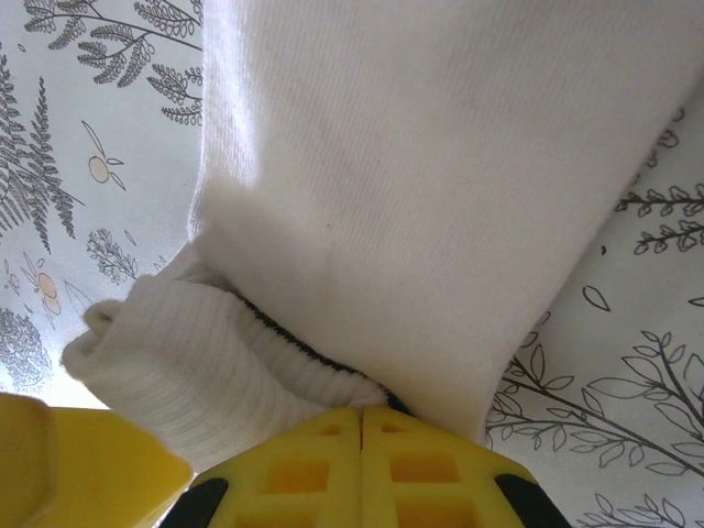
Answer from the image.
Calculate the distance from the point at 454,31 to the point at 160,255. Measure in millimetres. 100
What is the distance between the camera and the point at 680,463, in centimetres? 7.7
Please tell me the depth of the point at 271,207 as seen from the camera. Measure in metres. 0.087
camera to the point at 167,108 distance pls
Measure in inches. 4.2
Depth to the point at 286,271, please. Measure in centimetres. 9.1
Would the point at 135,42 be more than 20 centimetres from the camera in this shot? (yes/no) No.
